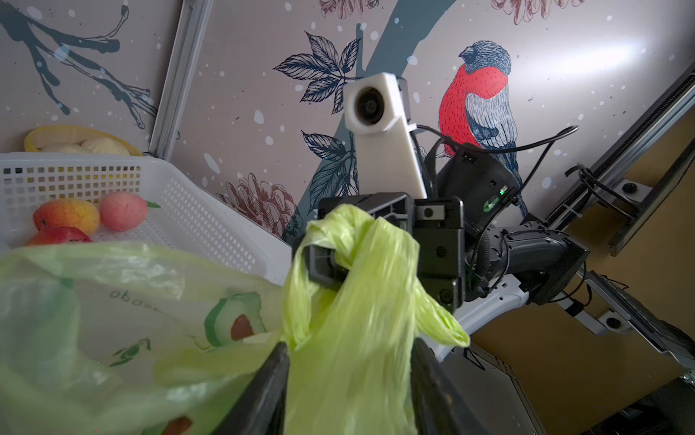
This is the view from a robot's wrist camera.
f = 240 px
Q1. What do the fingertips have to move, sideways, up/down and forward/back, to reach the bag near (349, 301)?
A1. 0.1 cm to the right / 1.5 cm up / 0.9 cm forward

